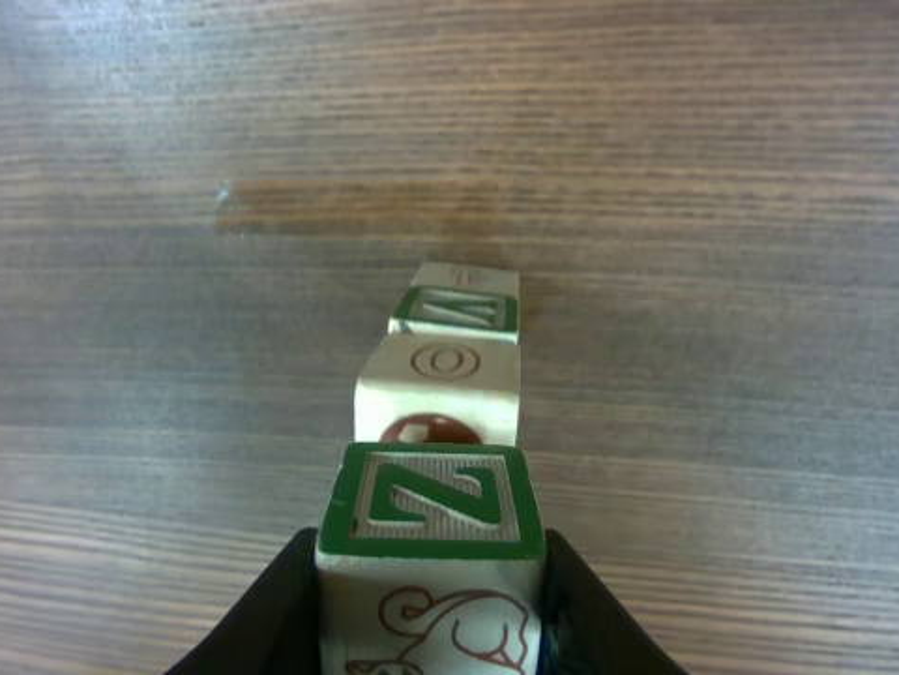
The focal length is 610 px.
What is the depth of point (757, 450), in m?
0.202
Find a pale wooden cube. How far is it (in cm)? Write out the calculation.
Position in the image: (431, 544)
Opposite edges: (315, 558), (544, 558)
Span in pixels = 544 - 315 = 229 px
Real span ~ 3.0 cm
Distance from the camera = focal length * real span / span in pixels = 610 * 3.0 / 229 = 8.0 cm
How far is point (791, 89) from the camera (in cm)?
16.4
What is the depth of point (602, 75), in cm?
17.0
